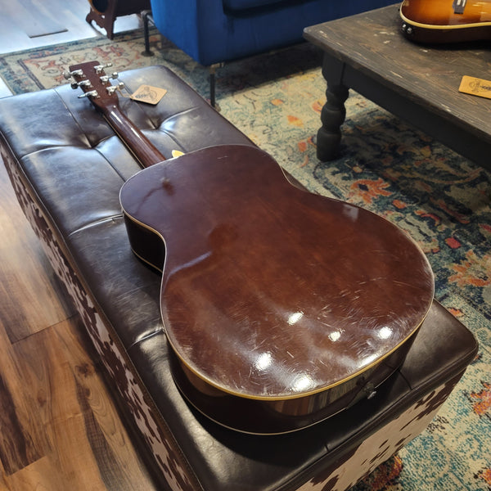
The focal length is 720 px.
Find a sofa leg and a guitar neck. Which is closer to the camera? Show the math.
Sofa leg: pixel (146, 33), depth: about 250.0 cm
Guitar neck: pixel (112, 110), depth: about 155.1 cm
Compare the depths: 155.1 < 250.0
Answer: guitar neck
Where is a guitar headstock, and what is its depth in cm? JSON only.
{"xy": [94, 83], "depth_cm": 158.8}
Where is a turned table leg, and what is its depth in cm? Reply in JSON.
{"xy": [331, 110], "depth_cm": 189.7}
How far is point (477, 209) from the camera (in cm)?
186.4
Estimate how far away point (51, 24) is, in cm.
272.8
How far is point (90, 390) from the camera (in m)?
1.48
